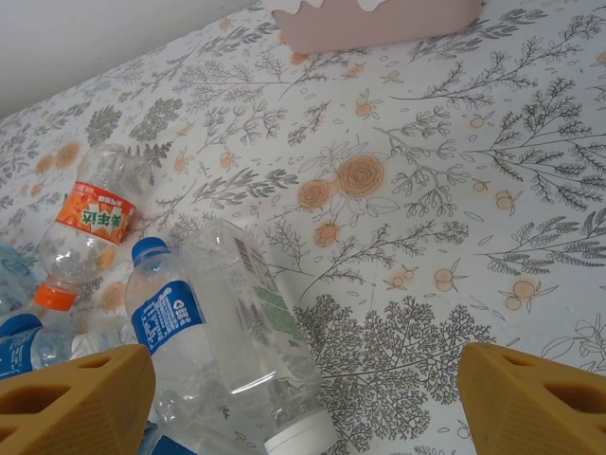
Where is the white cap near [310, 436] relative to the orange-label bottle near [93, 210] in the image, left or right?
right

Which horizontal direction in the frame leads the blue-capped bottle near [163, 308] to the white cap near [310, 436]?
right

The orange-label bottle near [93, 210] stays put while the white cap near [310, 436] is moved to it. Is that move closer to the camera or farther from the camera?
farther

In this photo, which way must the blue-capped bottle near [163, 308] travel vertically to reach the white cap near [310, 436]: up or down?
down

